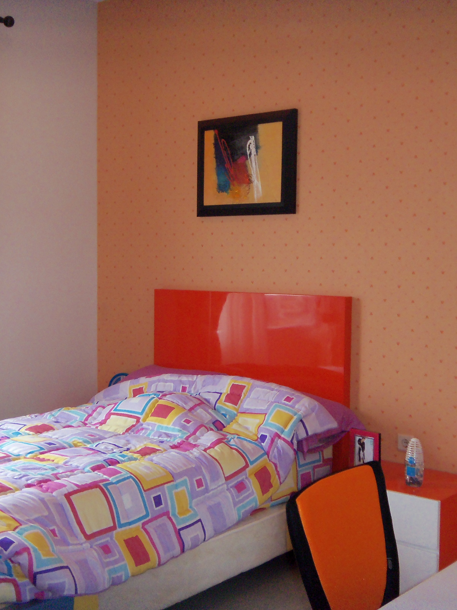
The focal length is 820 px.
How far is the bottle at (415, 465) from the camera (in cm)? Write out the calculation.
Endpoints: (414, 437), (414, 486)
True span ≈ 21.3 cm
Span in pixels = 486 - 437 = 49 px
Depth = focal length × true span / span in pixels = 820 × 21.3 / 49 = 356.4 cm
